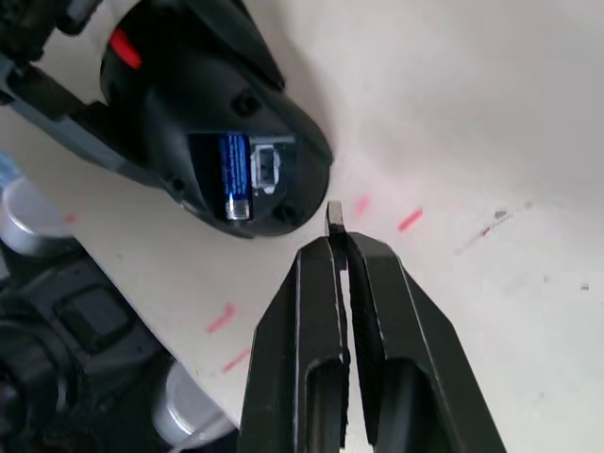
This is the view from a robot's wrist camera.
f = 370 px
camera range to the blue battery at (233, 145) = 13.0 centimeters
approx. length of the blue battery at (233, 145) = 3.2 centimeters
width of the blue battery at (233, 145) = 1.0 centimeters
